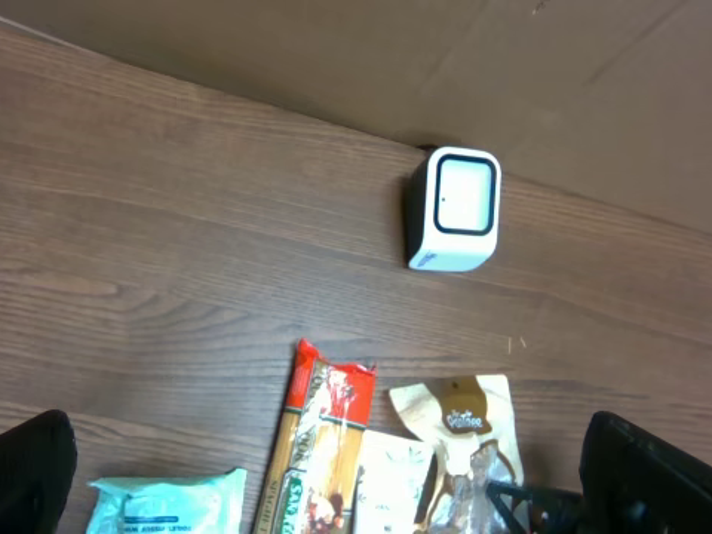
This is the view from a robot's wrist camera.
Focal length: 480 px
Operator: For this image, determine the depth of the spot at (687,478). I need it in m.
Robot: 0.069 meters.
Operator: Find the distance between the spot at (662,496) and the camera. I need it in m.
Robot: 0.070 meters.
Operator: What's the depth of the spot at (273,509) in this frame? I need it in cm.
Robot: 42.9 centimeters.
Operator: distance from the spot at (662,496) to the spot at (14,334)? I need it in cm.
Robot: 50.0 centimeters.
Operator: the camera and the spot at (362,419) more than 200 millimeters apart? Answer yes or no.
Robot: Yes.
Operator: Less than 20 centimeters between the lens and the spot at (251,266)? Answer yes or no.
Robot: No.
